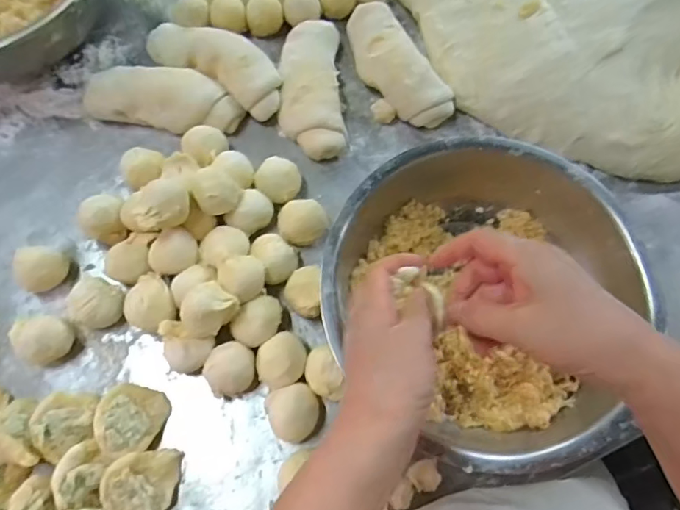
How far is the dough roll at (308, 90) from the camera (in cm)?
54.0
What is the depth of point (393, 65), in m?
0.526
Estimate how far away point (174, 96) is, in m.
0.503
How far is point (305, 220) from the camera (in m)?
0.476
